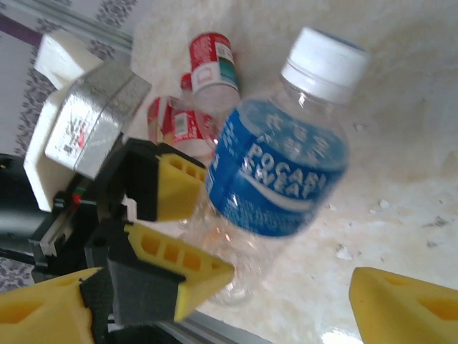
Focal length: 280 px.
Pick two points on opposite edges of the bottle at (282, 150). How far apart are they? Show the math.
Actual size: about 12.2 cm
Edges: (215, 254), (352, 44)
Size in pixels = sqrt((352 - 215)^2 + (254 - 44)^2) = 251 px
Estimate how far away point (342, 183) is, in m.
0.26
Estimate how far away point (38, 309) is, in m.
0.07
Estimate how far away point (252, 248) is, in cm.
15.5
